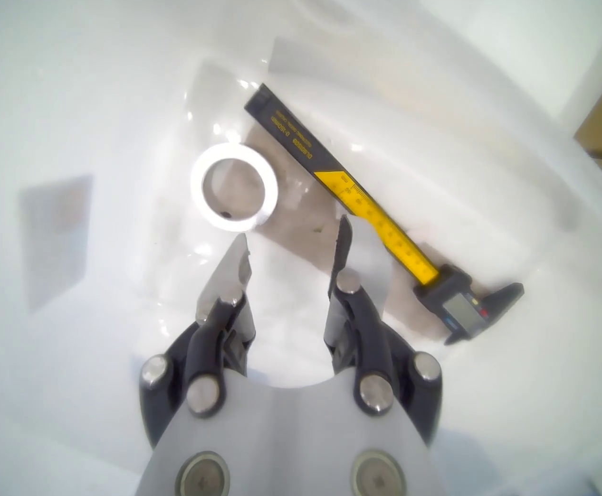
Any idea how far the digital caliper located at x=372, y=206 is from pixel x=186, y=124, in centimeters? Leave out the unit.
12.0
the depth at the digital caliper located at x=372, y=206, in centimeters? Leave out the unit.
13.8
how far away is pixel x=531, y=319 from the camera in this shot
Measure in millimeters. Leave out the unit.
194
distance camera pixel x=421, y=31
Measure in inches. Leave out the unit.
4.3
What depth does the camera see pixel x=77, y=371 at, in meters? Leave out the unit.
0.221
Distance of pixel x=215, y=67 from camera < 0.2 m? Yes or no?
yes
